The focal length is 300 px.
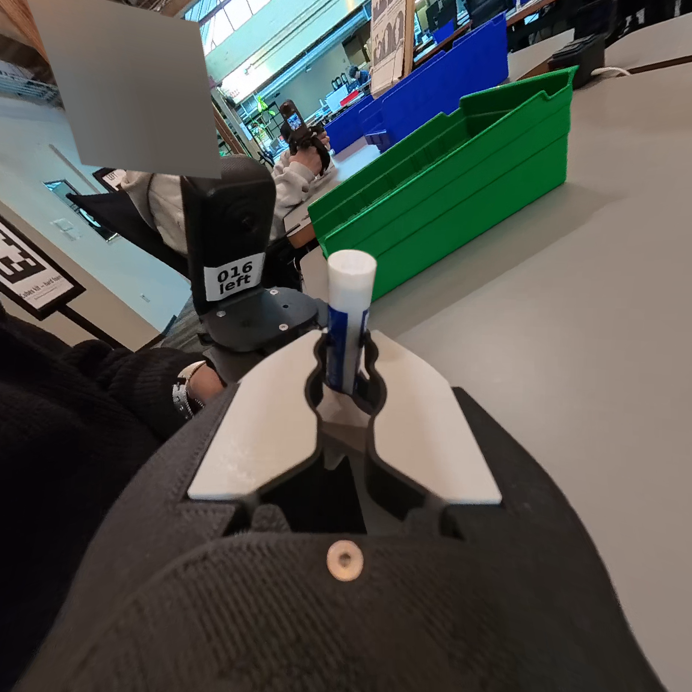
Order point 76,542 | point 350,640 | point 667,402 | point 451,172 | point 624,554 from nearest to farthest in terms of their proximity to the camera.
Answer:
1. point 350,640
2. point 624,554
3. point 667,402
4. point 76,542
5. point 451,172

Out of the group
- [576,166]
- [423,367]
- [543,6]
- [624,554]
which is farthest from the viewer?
[543,6]

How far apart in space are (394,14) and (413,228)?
1.011 meters

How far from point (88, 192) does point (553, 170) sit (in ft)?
17.964

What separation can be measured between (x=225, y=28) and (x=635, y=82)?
23.309 ft

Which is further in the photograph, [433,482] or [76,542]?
[76,542]

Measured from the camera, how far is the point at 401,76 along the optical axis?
0.913 meters

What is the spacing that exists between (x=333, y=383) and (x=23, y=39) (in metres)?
5.612

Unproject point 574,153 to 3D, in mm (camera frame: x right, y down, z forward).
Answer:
(285, -240, 382)

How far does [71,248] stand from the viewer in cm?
328.9

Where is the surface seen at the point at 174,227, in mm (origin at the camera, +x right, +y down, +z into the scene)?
(-507, -348, 901)

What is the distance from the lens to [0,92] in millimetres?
3471

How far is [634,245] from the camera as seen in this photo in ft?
0.781

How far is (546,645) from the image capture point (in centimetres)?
4.1

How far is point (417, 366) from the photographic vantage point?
4.15 inches

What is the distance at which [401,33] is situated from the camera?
0.872 metres

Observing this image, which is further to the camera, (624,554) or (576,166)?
(576,166)

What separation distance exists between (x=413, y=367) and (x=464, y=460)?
3.9cm

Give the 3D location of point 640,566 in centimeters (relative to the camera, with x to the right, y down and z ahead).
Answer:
(12.3, 9.2, 12.4)

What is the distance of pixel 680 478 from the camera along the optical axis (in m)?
0.136

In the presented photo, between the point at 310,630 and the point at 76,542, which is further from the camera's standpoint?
the point at 76,542

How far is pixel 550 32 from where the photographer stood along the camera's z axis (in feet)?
6.622

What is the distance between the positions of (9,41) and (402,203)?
5.873m
